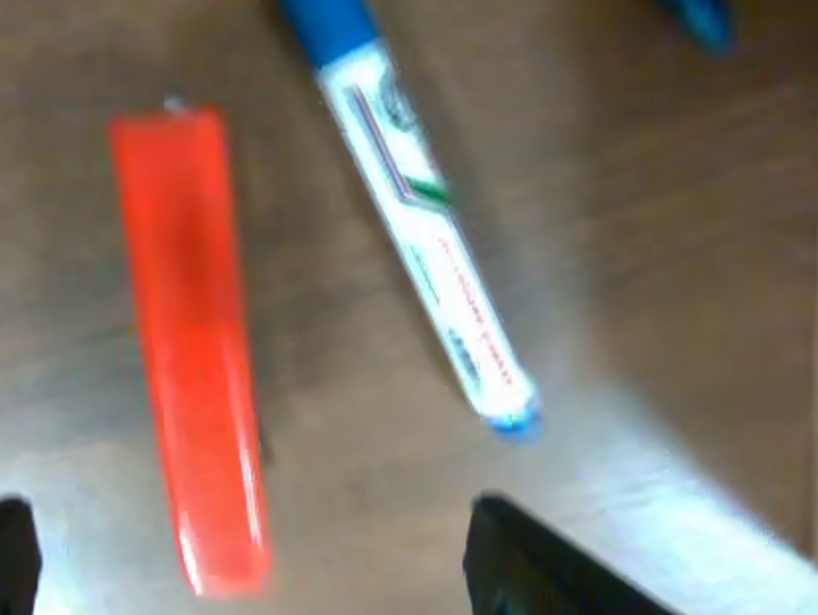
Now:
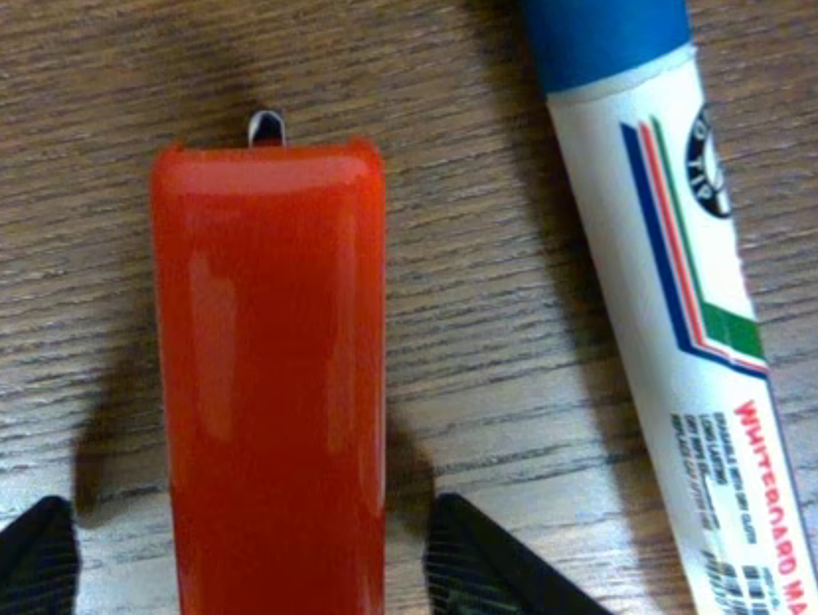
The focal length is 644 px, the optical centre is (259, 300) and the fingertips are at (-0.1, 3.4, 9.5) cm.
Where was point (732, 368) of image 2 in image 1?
[427, 210]
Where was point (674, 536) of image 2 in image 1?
[434, 327]
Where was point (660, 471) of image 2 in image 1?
[411, 280]
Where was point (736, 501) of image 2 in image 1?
[444, 287]
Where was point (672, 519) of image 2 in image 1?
[428, 314]
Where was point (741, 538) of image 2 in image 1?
[453, 310]
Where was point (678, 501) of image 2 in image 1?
[424, 298]
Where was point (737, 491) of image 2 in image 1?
[443, 280]
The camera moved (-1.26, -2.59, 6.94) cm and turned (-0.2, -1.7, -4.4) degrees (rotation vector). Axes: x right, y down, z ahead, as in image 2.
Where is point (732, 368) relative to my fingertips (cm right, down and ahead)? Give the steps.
In image 1: (427, 210)
Lens distortion: small
Corrected for the turn = (427, 210) rotated by (0.2, 1.7, 4.4) degrees = (454, 221)
Parallax in x = 454 − 732 = -278 px
Pixels from centre = 454 − 259 = 195 px
Depth = (focal length × move right − pixels from centre × move ahead) / parallax = (644 × (-1.26) − 195 × 6.94) / (-278) = (-811.44 − 1353.3) / (-278) = -2164.74 / (-278) = 7.8 cm
Right of the camera = (x − centre x) × depth / focal length = (732 − 259) × 7.8 / 644 = 5.7 cm
Down from the camera = (y − centre y) × depth / focal length = (368 − 300) × 7.8 / 644 = 0.8 cm
From the fingertips = (right, down, depth) − fingertips = (5.7, 0.8, 7.8) − (-0.1, 3.4, 9.5) = (5.8, -2.6, -1.7) cm
Is that point where the fingertips would close? no
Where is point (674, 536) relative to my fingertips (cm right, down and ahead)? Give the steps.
In image 1: (434, 327)
Lens distortion: small
Corrected for the turn = (434, 327) rotated by (0.2, 1.7, 4.4) degrees = (452, 339)
Parallax in x = 452 − 674 = -222 px
Pixels from centre = 452 − 259 = 193 px
Depth = (focal length × move right − pixels from centre × move ahead) / parallax = (644 × (-1.26) − 193 × 6.94) / (-222) = (-811.44 − 1339.42) / (-222) = -2150.86 / (-222) = 9.7 cm
Right of the camera = (x − centre x) × depth / focal length = (674 − 259) × 9.7 / 644 = 6.3 cm
Down from the camera = (y − centre y) × depth / focal length = (536 − 300) × 9.7 / 644 = 3.6 cm
From the fingertips = (right, down, depth) − fingertips = (6.3, 3.6, 9.7) − (-0.1, 3.4, 9.5) = (6.4, 0.2, 0.2) cm
Is that point where the fingertips would close? no
